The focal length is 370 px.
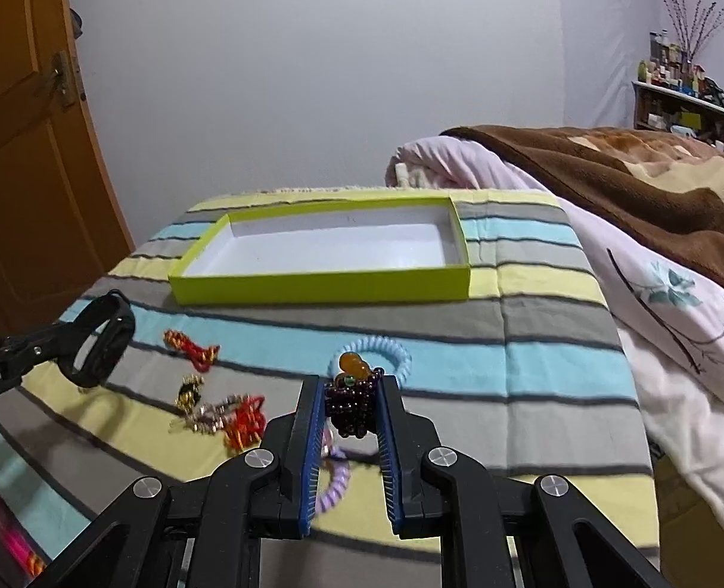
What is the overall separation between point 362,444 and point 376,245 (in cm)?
23.3

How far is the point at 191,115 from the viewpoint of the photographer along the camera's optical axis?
3.736 feet

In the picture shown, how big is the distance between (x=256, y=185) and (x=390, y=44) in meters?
0.78

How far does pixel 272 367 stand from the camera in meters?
0.26

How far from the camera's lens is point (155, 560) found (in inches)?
1.81

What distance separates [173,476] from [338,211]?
32.8 centimetres

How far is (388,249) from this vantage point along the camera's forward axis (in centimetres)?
37.6

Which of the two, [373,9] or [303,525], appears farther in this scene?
[373,9]

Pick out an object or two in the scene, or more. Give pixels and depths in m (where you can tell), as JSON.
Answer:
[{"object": "striped cloth", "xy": [540, 324], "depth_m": 0.255}, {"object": "floral quilt", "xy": [707, 342]}, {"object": "brown blanket", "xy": [677, 193]}, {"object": "dark purple bead bracelet", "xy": [352, 408]}]

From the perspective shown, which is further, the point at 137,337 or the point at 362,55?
the point at 362,55

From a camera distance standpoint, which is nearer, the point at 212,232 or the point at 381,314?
the point at 381,314

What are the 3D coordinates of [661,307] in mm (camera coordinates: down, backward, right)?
(16, -325, 353)

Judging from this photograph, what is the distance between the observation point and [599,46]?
1.33 metres

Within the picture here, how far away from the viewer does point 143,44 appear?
0.92 meters

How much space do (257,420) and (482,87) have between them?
63.77 inches

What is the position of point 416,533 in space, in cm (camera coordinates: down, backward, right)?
(5.0, -6.5, 1.2)

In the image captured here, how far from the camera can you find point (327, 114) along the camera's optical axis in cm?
127.9

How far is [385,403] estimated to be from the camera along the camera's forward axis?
10.3 centimetres
